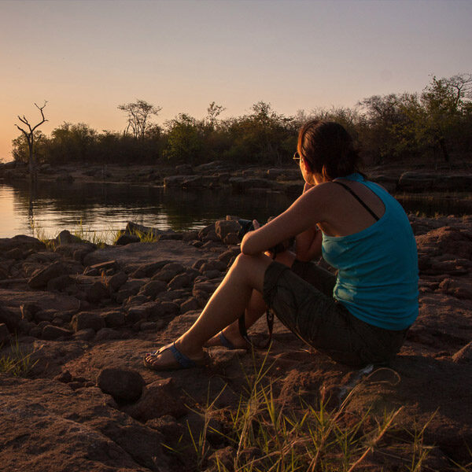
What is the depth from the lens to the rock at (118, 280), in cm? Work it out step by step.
Edge pixels: (124, 272), (108, 289)
Real size across the line of sight: about 20.6 cm
Size in pixels = sqrt((124 - 108)^2 + (289 - 272)^2) = 23 px
Focal length: about 460 px
Distance = focal length * real size / size in pixels = 460 * 20.6 / 23 = 412.0 cm
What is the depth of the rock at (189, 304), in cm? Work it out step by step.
Edge pixels: (179, 307), (199, 301)
Real size across the line of sight: about 15.3 cm
Size in pixels = sqrt((199 - 179)^2 + (307 - 301)^2) = 21 px
Distance = focal length * real size / size in pixels = 460 * 15.3 / 21 = 335.1 cm
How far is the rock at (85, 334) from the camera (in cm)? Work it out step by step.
Edge pixels: (73, 335), (95, 332)
Real size across the line of sight: about 14.6 cm
Size in pixels = sqrt((95 - 73)^2 + (335 - 332)^2) = 22 px
Distance = focal length * real size / size in pixels = 460 * 14.6 / 22 = 305.3 cm
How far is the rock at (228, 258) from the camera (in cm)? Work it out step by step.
Edge pixels: (239, 249), (225, 266)
Real size across the line of sight: about 24.6 cm
Size in pixels = sqrt((239 - 225)^2 + (266 - 249)^2) = 22 px
Distance = focal length * real size / size in pixels = 460 * 24.6 / 22 = 514.4 cm
